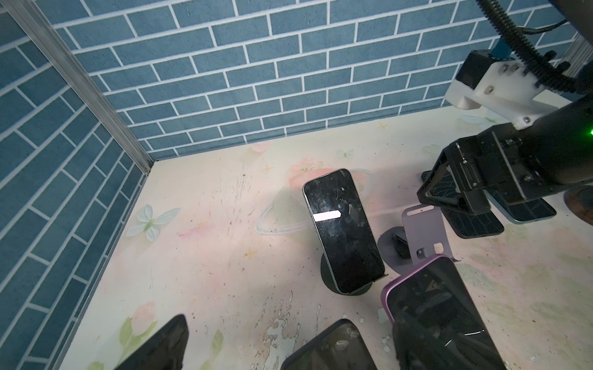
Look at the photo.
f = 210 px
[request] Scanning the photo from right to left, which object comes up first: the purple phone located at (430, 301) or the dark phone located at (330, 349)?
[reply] the purple phone
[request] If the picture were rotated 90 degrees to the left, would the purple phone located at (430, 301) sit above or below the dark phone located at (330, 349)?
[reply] above
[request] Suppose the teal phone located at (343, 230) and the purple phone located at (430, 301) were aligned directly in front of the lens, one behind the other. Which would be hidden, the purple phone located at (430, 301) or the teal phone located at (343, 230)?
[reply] the teal phone
